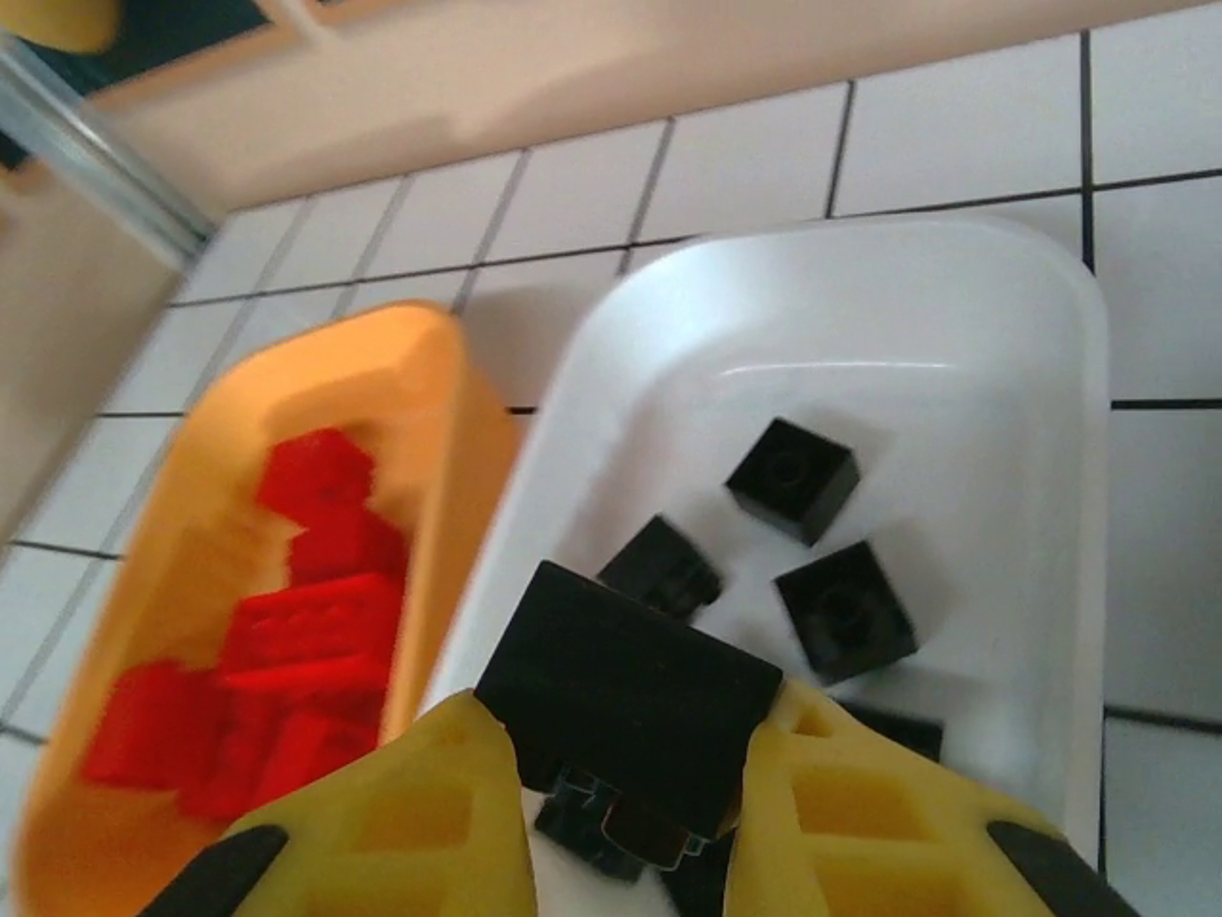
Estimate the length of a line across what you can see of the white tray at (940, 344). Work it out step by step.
Physical size ≈ 16.4 cm
Opposite edges: (538, 419), (1104, 554)
Apparent size = √((1104 - 538)² + (554 - 419)²) = 582 px
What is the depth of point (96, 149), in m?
0.578
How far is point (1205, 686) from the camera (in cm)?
19.7
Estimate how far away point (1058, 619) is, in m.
0.209
